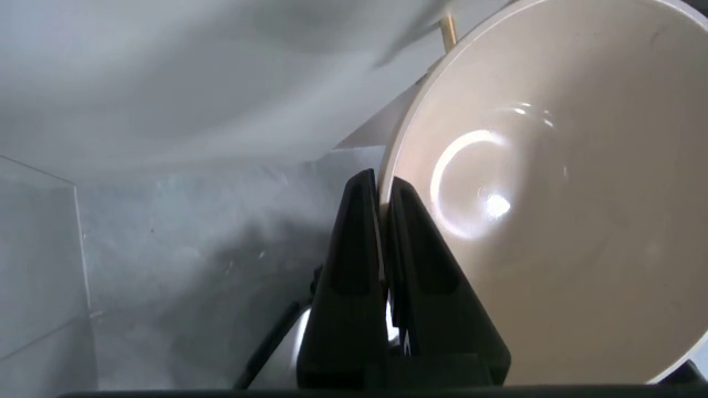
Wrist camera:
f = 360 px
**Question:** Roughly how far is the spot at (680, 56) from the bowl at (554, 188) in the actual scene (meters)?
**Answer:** 0.065 m.

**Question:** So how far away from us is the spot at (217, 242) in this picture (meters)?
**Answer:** 0.705 m.

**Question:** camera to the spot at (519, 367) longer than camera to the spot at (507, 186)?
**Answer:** Nope.

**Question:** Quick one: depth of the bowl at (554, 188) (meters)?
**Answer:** 0.167 m.

